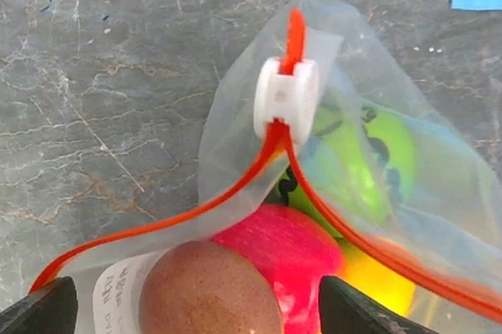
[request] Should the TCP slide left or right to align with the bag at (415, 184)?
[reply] Relative to the gripper, the bag is on the right.
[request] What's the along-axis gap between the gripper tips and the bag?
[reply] Ignoring sideways offset, the bag is ahead of the fingertips along the approach axis by 16.9 cm.
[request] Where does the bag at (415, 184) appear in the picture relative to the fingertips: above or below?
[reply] In the picture, the bag at (415, 184) is above the fingertips.
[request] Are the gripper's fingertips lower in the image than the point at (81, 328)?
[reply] No.
